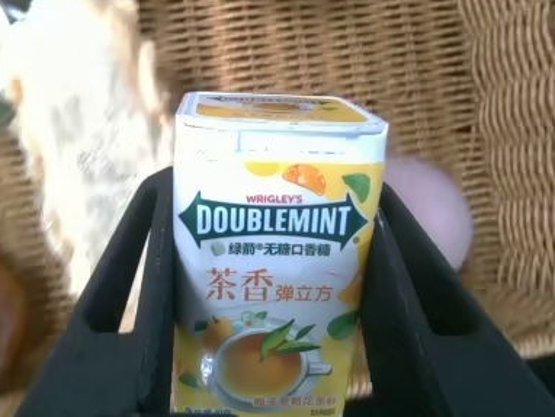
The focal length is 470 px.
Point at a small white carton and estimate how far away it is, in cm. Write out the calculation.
Location: (270, 244)
Endpoints: (179, 264), (364, 272)
Apparent size = √((364 - 179)² + (272 - 264)²) = 185 px
Physical size ≈ 4.3 cm
Distance from the camera = focal length × physical size / apparent size = 470 × 4.3 / 185 = 10.9 cm
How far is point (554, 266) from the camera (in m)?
0.217
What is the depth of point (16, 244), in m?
0.228
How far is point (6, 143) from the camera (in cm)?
23.0
